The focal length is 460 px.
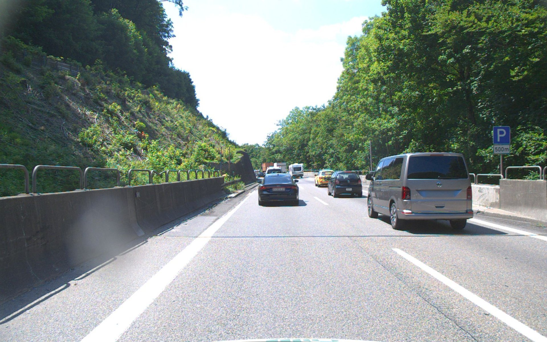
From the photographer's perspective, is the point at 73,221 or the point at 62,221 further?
the point at 73,221

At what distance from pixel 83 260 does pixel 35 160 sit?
1728cm

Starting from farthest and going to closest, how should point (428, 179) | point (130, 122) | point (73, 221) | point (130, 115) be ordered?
point (130, 115) → point (130, 122) → point (428, 179) → point (73, 221)

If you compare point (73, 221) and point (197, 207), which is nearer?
point (73, 221)

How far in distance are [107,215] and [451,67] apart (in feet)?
90.5

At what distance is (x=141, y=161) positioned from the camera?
115 feet

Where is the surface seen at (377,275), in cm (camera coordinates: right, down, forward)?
(149, 153, 690)

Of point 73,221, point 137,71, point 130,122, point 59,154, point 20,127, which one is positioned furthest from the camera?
point 137,71

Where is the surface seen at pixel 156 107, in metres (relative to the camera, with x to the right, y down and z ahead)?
(-13.88, -6.60, 52.65)

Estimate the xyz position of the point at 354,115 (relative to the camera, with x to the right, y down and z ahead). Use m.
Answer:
(8.26, -5.36, 49.38)

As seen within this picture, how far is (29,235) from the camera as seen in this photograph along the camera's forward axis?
618 cm

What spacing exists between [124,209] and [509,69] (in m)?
20.7

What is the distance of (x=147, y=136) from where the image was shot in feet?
128

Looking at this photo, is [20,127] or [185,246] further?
[20,127]

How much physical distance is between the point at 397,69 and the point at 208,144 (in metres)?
30.2

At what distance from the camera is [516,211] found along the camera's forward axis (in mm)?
14706

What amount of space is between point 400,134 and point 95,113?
27.8 meters

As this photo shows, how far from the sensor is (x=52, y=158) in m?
24.8

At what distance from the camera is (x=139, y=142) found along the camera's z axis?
40.1 metres

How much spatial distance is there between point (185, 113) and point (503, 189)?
5745 cm

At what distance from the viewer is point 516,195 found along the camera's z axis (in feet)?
48.7

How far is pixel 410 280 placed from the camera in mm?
6519

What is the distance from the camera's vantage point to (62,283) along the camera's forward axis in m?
6.26
